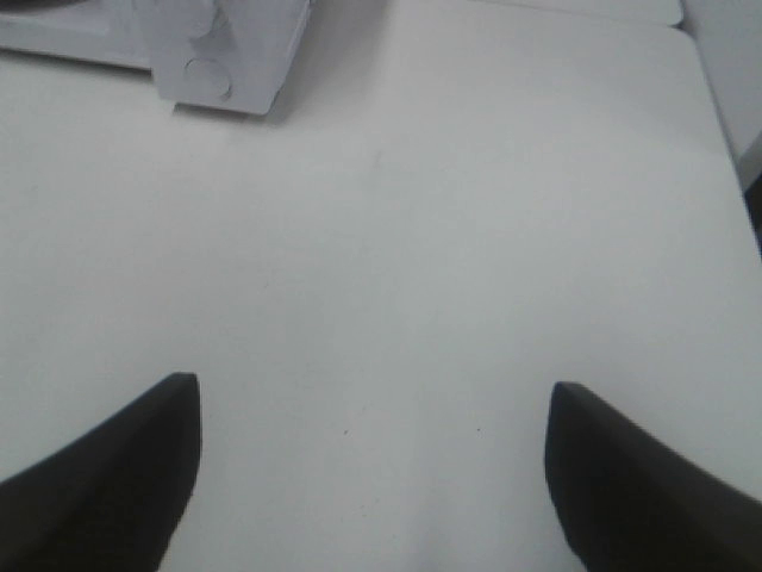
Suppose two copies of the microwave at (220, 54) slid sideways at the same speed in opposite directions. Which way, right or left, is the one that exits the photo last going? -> Right
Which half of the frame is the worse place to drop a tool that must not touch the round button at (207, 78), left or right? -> Left
